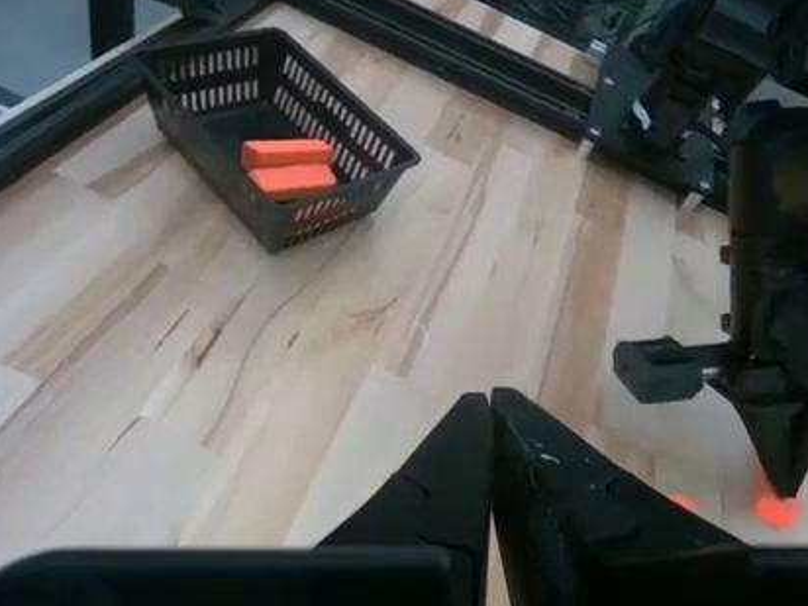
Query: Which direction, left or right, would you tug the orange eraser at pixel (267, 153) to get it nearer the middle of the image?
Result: right
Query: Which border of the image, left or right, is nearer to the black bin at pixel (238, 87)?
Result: left
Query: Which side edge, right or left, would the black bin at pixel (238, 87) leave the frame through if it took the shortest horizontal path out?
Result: left
